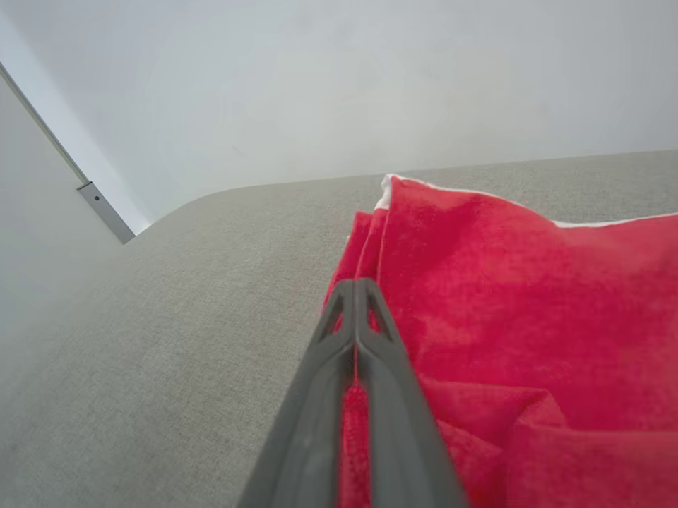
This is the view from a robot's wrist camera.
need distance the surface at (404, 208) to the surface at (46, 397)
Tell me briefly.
approx 31.0 cm
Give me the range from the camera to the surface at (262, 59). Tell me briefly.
Its depth is about 60.2 cm.
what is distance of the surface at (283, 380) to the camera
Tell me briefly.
17.9 cm or so.
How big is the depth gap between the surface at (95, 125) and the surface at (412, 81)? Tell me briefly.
Approximately 47.8 cm.
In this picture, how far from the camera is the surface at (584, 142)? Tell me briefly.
42.2 cm from the camera.
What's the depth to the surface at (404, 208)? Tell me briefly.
Looks like 14.1 cm.
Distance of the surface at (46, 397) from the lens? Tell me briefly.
26.9 cm or so.
